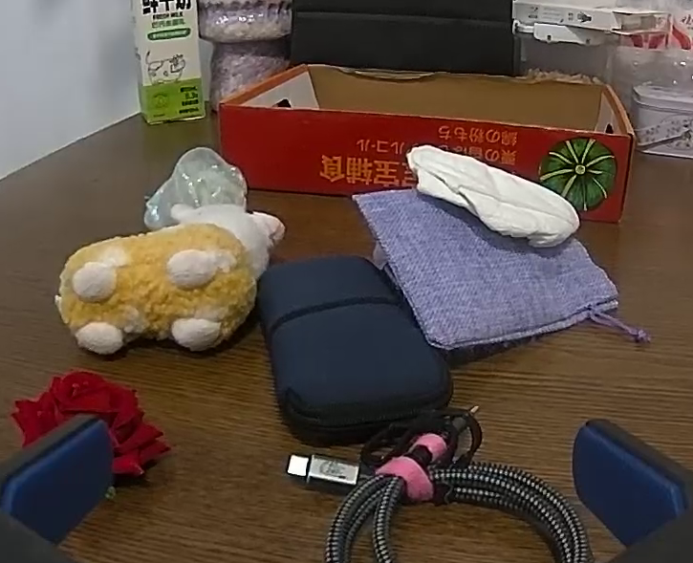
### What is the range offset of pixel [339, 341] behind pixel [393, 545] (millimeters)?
About 72 mm.

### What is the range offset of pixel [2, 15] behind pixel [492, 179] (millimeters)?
About 600 mm.

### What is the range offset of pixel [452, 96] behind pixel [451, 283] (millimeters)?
About 383 mm.

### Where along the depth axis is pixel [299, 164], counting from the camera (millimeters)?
Depth: 565 mm.

